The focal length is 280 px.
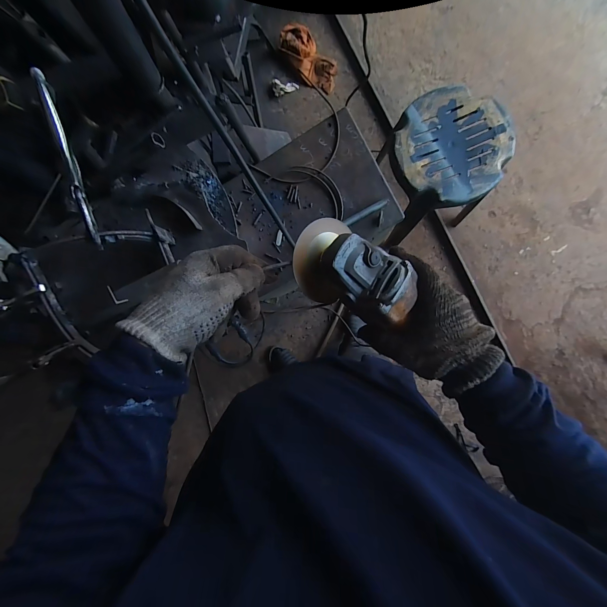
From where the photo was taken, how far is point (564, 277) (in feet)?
3.793

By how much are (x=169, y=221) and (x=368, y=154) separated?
0.518 meters

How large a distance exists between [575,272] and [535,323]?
26.9 cm

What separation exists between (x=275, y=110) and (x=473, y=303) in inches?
47.92

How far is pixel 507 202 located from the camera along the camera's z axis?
46.19 inches

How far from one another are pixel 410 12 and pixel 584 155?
982mm

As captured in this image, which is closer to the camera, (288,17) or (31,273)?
(31,273)

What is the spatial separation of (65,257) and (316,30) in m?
1.488

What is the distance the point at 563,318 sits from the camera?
3.750 feet

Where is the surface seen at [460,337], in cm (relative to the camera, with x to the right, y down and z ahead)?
(16.2, 3.5, 29.0)

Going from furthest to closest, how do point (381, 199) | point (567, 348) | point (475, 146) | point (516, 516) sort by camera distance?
point (567, 348) > point (475, 146) > point (381, 199) > point (516, 516)

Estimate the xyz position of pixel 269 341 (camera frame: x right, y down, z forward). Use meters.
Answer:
(-0.155, 0.174, 1.274)

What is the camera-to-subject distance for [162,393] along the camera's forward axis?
255 millimetres

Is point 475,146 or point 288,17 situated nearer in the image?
point 475,146

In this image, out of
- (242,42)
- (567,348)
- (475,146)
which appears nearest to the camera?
(475,146)

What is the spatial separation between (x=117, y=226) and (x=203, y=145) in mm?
664

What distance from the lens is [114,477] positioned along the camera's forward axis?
235 millimetres

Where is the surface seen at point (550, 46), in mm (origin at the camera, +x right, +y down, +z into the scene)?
(1102, -1149, 1256)

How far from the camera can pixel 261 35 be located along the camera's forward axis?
113.9 centimetres

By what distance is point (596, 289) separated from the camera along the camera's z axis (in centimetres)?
115.6

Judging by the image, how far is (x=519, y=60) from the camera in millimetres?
1233

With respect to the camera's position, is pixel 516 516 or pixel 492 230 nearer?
pixel 516 516

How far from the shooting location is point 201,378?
1.303 meters
